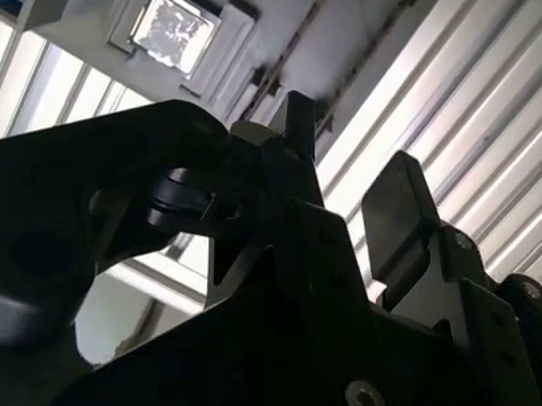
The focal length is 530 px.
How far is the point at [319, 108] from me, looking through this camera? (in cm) 28.8
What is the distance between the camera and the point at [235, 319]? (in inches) 3.1
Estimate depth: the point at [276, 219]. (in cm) 9.3
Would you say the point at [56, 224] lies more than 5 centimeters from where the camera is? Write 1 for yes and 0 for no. 1
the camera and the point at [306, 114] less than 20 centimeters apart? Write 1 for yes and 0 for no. 1
